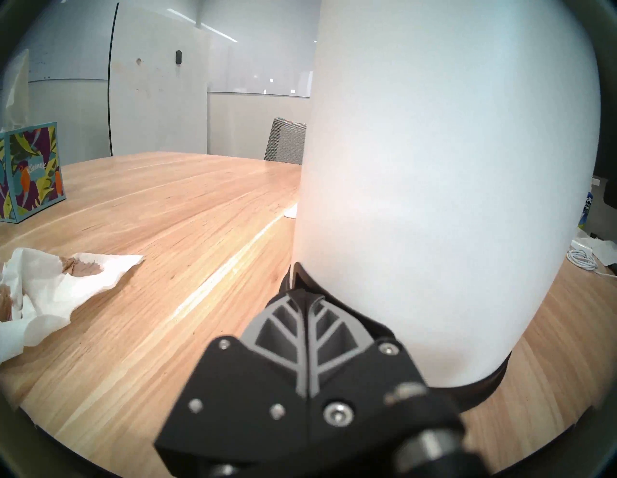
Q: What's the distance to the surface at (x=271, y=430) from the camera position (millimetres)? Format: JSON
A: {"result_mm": 45}
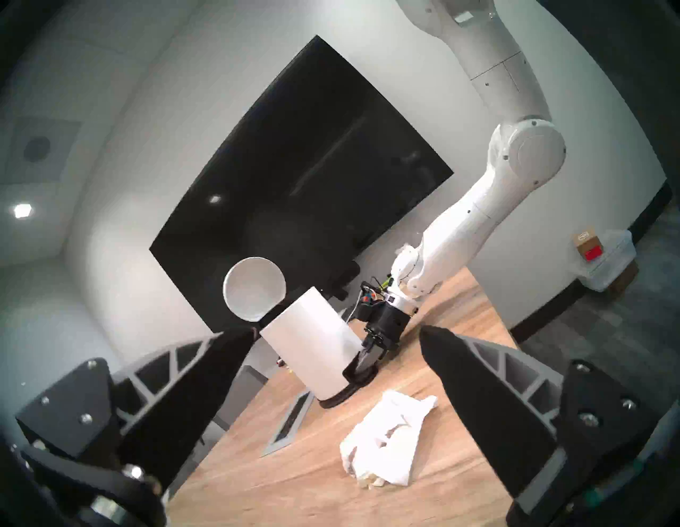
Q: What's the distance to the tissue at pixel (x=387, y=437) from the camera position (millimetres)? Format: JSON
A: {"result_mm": 313}
